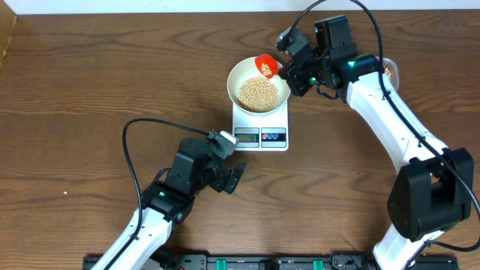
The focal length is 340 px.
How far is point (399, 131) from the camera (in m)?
0.49
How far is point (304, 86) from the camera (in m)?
0.75
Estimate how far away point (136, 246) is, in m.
0.52
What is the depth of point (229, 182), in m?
0.76
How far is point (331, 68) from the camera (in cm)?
62.1
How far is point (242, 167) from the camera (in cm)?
76.4
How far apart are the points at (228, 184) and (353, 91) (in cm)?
33.9
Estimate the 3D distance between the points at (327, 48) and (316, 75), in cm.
6.9
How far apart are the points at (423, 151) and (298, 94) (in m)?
0.33
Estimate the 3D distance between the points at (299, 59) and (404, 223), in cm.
39.9
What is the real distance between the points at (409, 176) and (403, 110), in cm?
11.9
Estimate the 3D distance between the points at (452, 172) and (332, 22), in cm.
31.7
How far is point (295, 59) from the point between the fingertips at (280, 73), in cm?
8.3
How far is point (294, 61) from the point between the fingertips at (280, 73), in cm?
8.5
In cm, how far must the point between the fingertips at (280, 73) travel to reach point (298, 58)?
9.0
